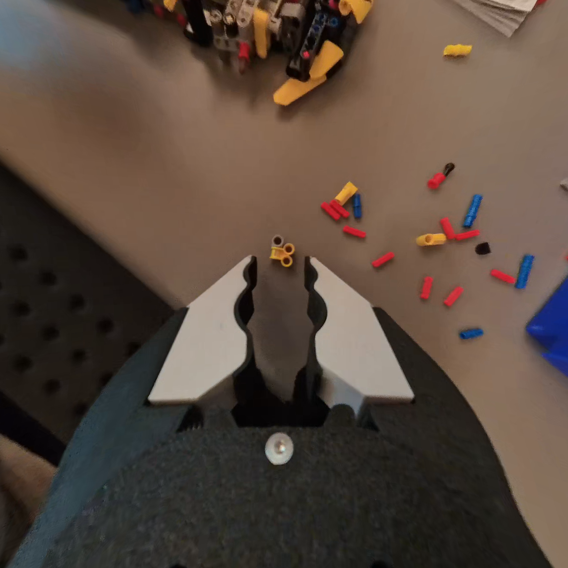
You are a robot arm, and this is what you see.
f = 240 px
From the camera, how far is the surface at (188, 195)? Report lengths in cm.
About 16.3 cm
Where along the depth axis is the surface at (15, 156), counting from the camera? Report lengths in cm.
About 16.0 cm
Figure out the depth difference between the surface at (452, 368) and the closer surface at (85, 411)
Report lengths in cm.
About 2.8 cm
